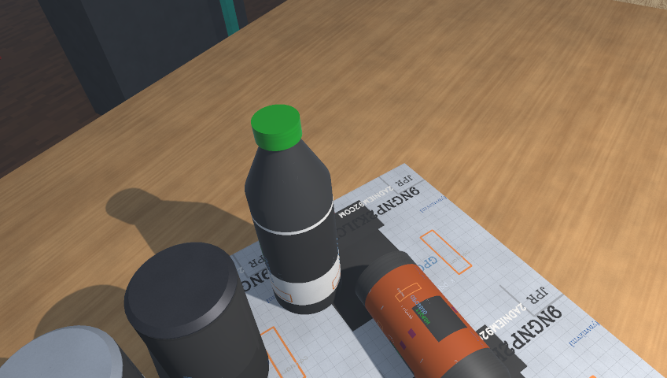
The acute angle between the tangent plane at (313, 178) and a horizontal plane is 65 deg.
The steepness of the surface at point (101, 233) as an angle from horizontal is 0 deg.
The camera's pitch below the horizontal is 45 deg.
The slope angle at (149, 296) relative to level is 0 deg.
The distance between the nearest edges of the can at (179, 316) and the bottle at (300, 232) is 3.4 cm.
